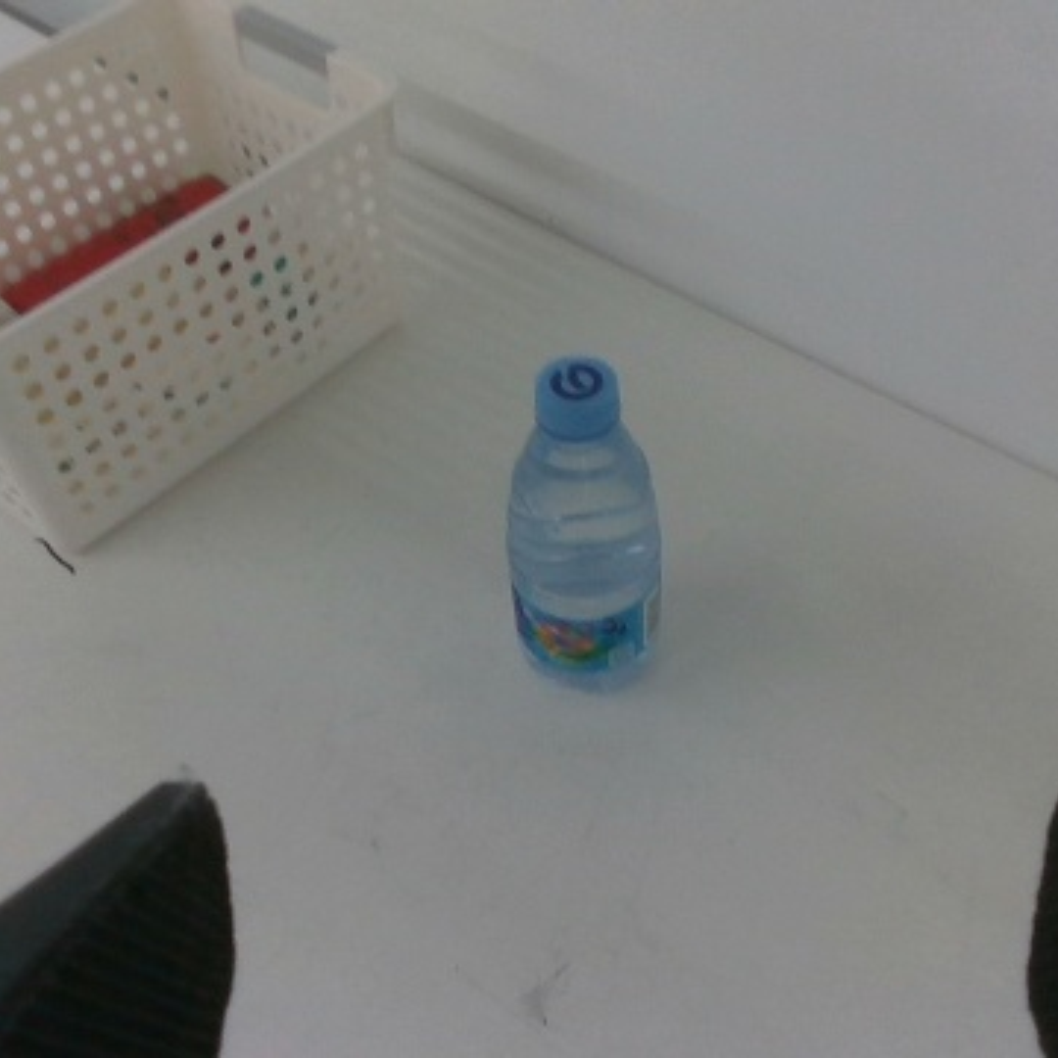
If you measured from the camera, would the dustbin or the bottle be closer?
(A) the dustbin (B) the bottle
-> (B)
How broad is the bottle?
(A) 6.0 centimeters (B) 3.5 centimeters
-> (A)
